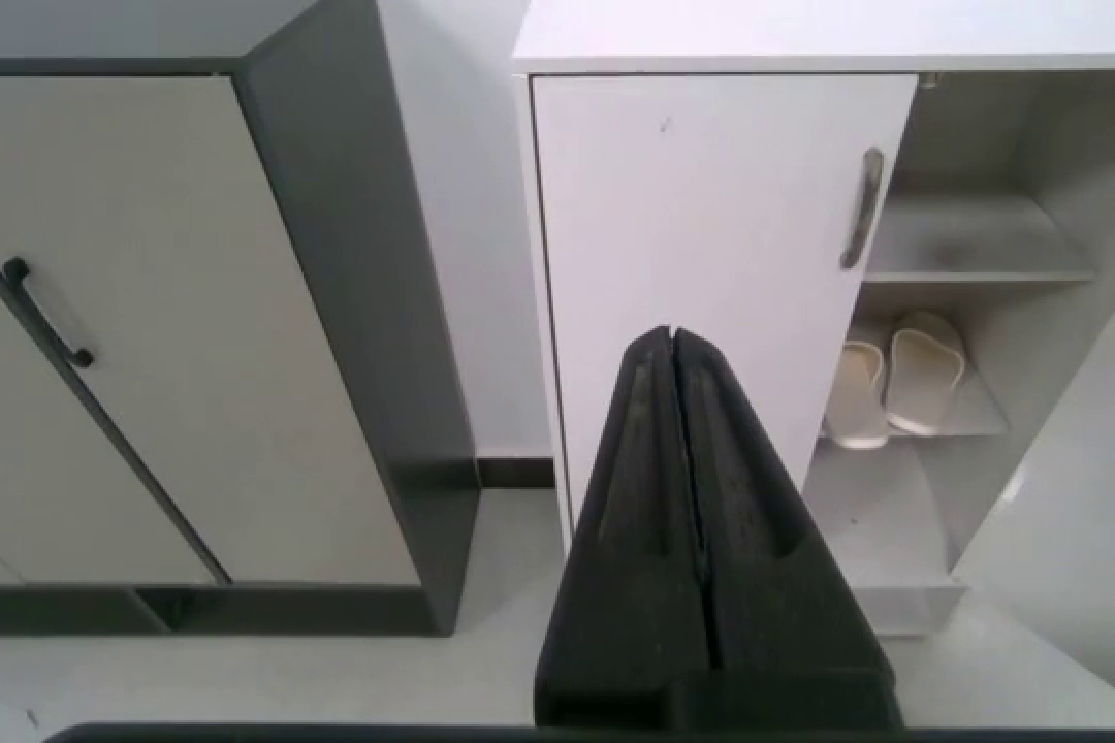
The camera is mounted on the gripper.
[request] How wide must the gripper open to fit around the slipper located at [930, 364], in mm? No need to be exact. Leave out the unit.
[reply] 79
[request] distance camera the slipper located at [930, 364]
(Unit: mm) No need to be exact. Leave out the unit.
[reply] 785
